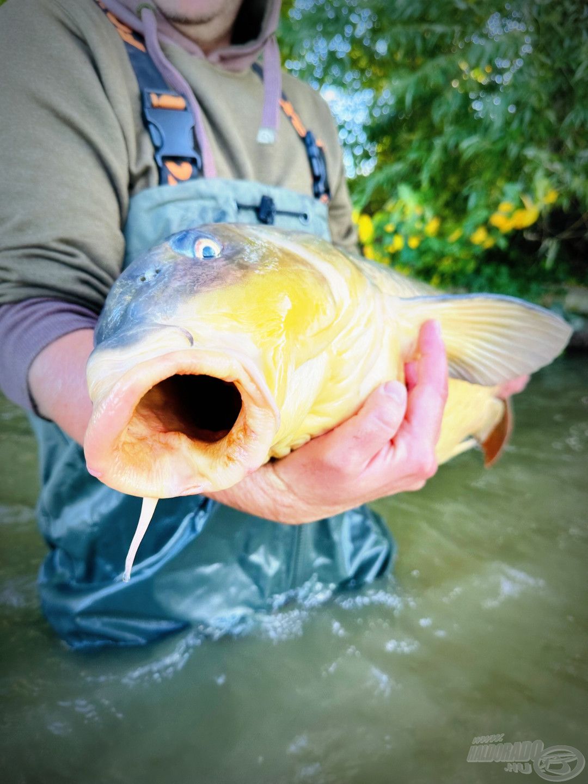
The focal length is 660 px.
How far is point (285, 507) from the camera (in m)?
0.616
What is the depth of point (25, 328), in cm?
61.3
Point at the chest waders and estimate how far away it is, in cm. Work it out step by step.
Pixel: (187, 530)
Edges: (135, 41), (177, 629)
Apparent size = √((177 - 135)² + (629 - 41)²) = 589 px
True size ≈ 66.2 cm
Depth = focal length · true size / apparent size = 660 · 66.2 / 589 = 74.2 cm
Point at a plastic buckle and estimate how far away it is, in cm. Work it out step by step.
Pixel: (170, 128)
Edges: (155, 90), (198, 172)
Apparent size = √((198 - 155)² + (172 - 90)²) = 93 px
True size ≈ 9.9 cm
Depth = focal length · true size / apparent size = 660 · 9.9 / 93 = 70.3 cm
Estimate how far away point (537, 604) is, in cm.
79.5
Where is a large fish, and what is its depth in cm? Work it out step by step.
Pixel: (280, 357)
Edges: (88, 381), (562, 322)
Apparent size = √((562 - 88)² + (381 - 322)²) = 478 px
True size ≈ 32.0 cm
Depth = focal length · true size / apparent size = 660 · 32.0 / 478 = 44.2 cm
